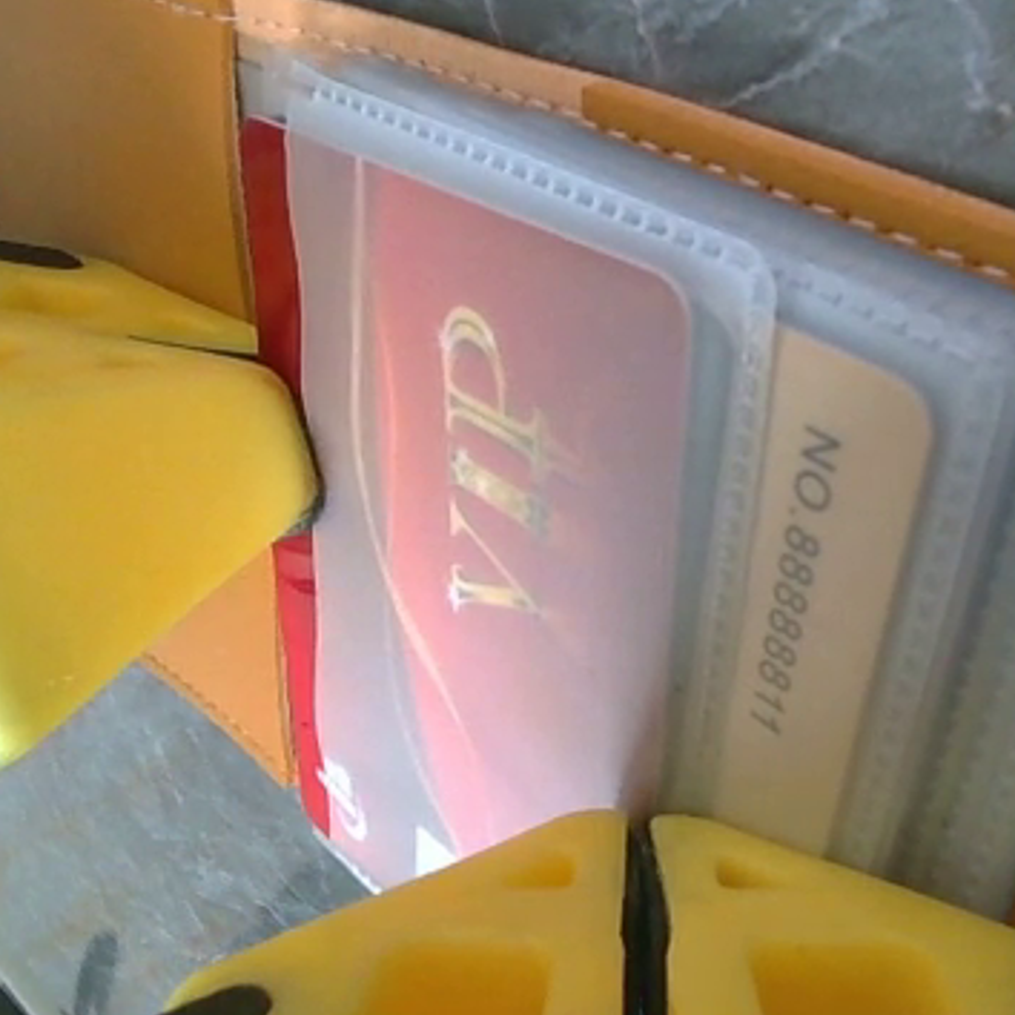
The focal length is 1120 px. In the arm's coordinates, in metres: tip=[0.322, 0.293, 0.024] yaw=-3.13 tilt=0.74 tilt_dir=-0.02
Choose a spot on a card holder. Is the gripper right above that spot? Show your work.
Card holder: pixel (87, 47)
Spot straight below the gripper: (739, 797)
Offset right in the picture ≈ -0.079 m
Offset up in the picture ≈ 0.060 m
Picture right, in the arm's axes = (cos(yaw), sin(yaw)) = (cos(-3.13), sin(-3.13)) = (-1.000, -0.012)
Picture up, in the arm's axes = (-sin(yaw), cos(yaw)) = (0.012, -1.000)
Move = offset right * picture right + offset up * picture up = -0.079 * (-1.000, -0.012) + 0.060 * (0.012, -1.000) = (0.080, -0.059) m
Goal = tip + move = (0.322, 0.293) + (0.080, -0.059) = (0.402, 0.234) m
Distance to move = sqrt(0.080^2 + (-0.059)^2) = 0.099 m
Lined up (within 0.02 m)? 0.099 >= 0.02, so no
